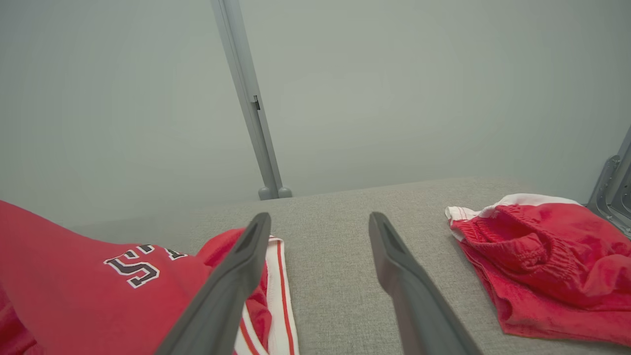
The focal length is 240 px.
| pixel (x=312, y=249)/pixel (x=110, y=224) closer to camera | pixel (x=312, y=249) |
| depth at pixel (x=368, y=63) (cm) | 56.8 |
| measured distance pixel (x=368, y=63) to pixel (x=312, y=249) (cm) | 48.5 |
